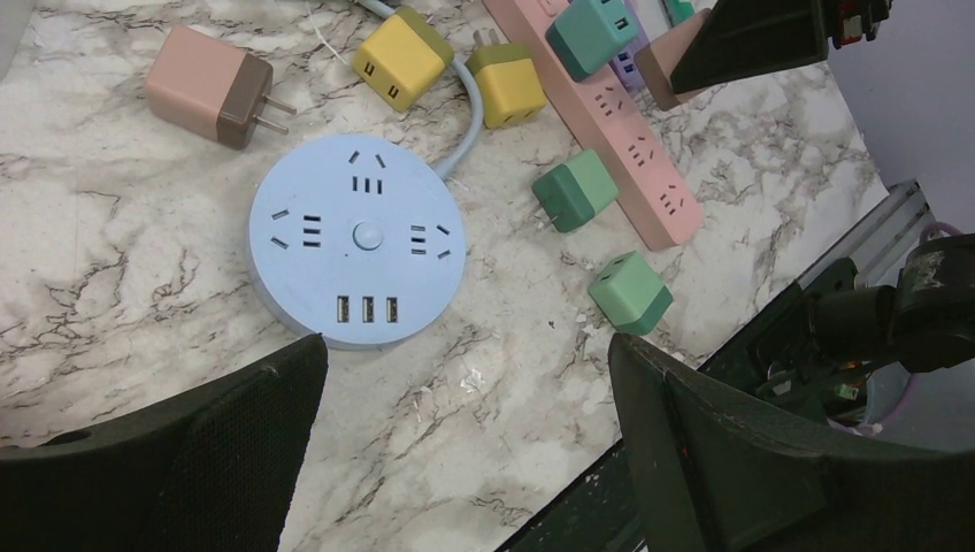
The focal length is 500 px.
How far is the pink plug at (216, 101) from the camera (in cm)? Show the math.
Real size ≈ 4.5 cm
Edges: (202, 135), (240, 49)
Size in the image = √((240 − 202)² + (135 − 49)²) = 94 px
Depth = focal length × real size ÷ size in the image = 500 × 4.5 ÷ 94 = 23.9 cm
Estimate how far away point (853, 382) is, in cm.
44.8
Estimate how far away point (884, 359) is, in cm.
40.2
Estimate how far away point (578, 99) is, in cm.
33.9
